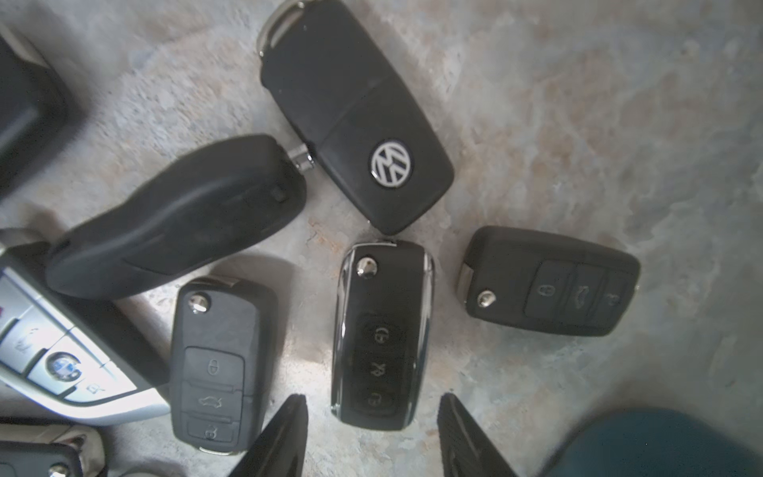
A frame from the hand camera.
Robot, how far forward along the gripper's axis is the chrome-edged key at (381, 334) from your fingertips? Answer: Roughly 0.4 inches ahead of the tips.
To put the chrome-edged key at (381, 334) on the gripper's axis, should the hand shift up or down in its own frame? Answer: Move up.
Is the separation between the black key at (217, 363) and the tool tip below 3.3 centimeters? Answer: No.
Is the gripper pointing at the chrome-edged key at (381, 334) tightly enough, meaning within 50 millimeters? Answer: Yes.
